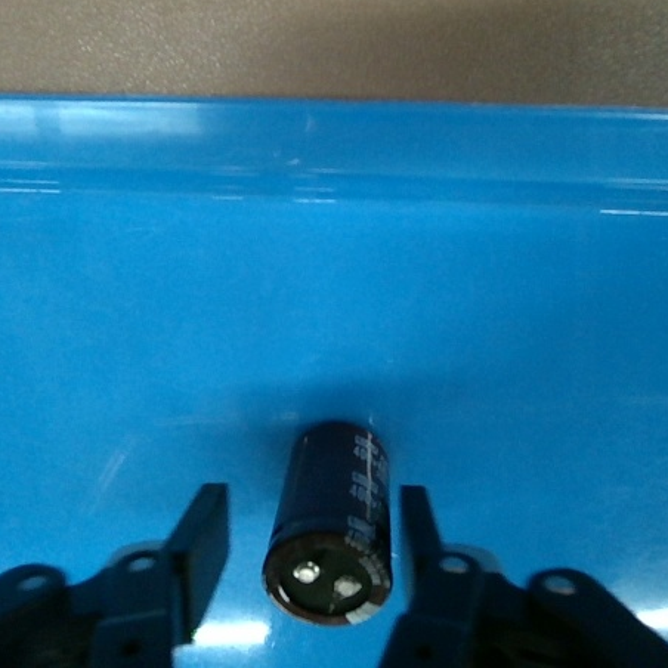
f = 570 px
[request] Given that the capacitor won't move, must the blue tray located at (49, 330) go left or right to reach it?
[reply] Right
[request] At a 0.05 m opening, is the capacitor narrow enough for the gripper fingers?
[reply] Yes
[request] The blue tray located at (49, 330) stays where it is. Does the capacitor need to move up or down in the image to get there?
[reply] Up
